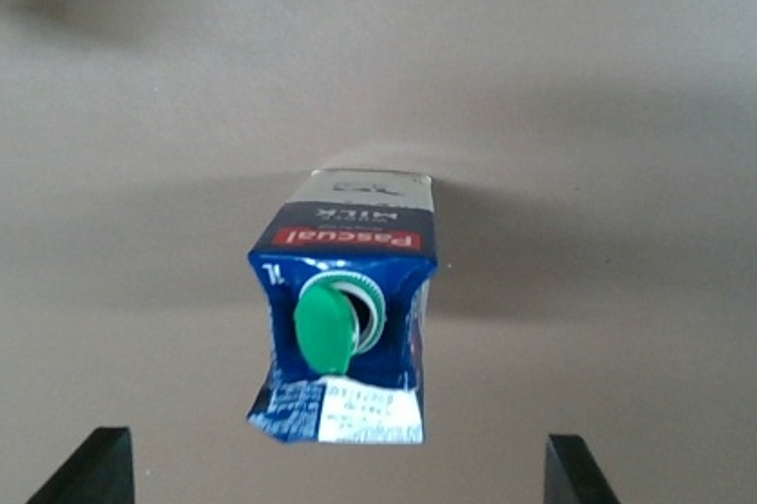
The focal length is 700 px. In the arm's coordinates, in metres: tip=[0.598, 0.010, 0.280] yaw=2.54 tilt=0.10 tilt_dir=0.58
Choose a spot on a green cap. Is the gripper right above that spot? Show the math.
Green cap: pixel (325, 316)
Where the gripper would land: (365, 331)
Gap right in the image ≈ -0.013 m
Gap up in the image ≈ 0.009 m
Image right, in the arm's axes = (cos(yaw), sin(yaw)) = (cos(2.54), sin(2.54)) = (-0.824, 0.566)
Image up, in the arm's axes = (-sin(yaw), cos(yaw)) = (-0.566, -0.824)
Move = gap right * image right + gap up * image up = -0.013 * (-0.824, 0.566) + 0.009 * (-0.566, -0.824) = (0.006, -0.015) m
Goal = tip + move = (0.598, 0.010) + (0.006, -0.015) = (0.604, -0.005) m
Distance to move = sqrt(0.006^2 + (-0.015)^2) = 0.016 m
Lined up (within 0.02 m)? 0.016 < 0.02, so yes
